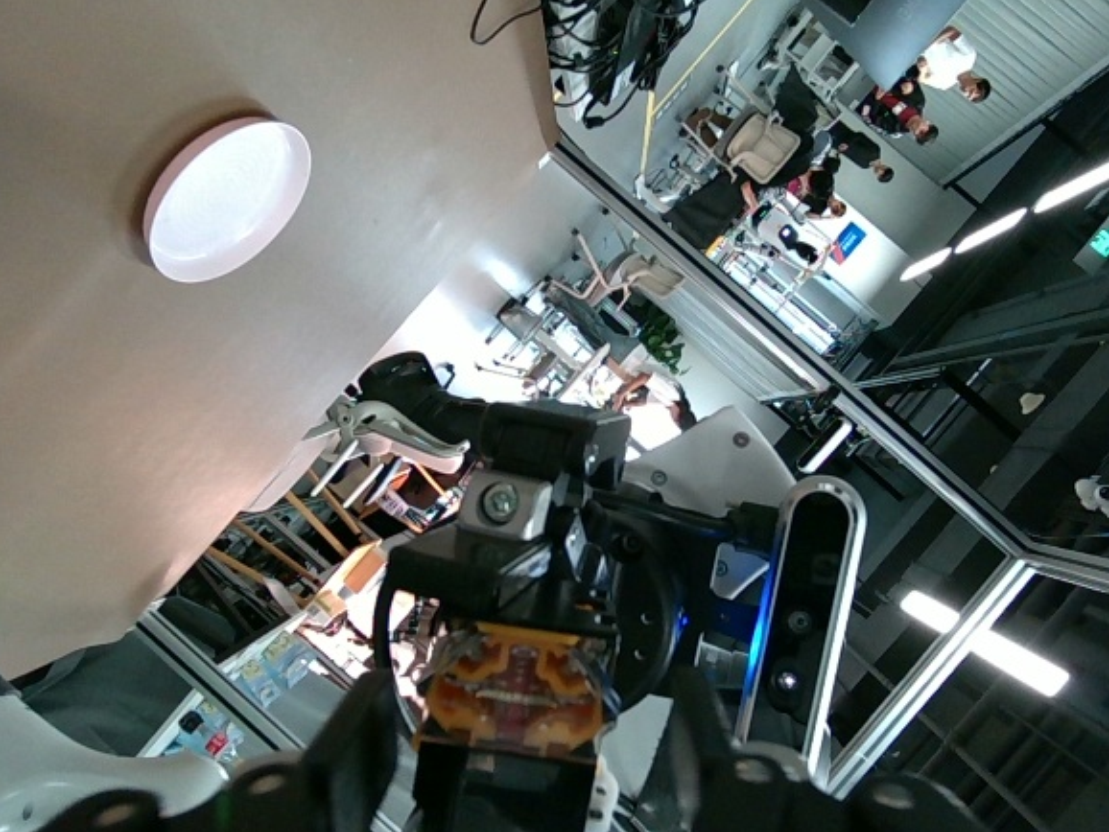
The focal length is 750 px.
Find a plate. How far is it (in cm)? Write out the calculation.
Pixel: (229, 192)
Edges: (157, 265), (294, 128)
Size in pixels = √((294 − 157)² + (265 − 128)²) = 194 px
Actual size ≈ 18.1 cm
Depth = focal length × actual size ÷ size in pixels = 750 × 18.1 ÷ 194 = 70.0 cm
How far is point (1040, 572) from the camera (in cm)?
124.9
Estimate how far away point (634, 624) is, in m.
0.260
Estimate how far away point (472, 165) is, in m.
1.166
